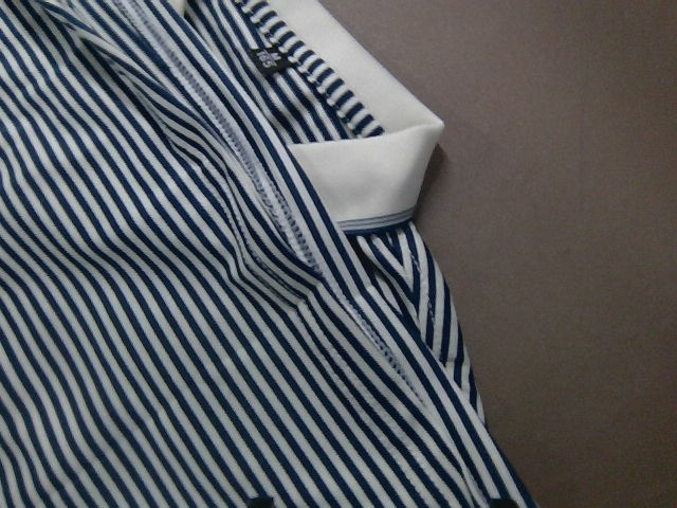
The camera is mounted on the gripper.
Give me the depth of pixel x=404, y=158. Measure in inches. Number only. 7.6
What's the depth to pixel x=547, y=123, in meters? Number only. 0.207
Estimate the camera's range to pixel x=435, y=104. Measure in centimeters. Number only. 21.2
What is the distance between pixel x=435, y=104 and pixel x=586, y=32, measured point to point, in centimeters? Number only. 7.5
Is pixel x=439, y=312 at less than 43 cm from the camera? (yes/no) yes
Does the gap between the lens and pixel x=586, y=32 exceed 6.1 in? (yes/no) yes
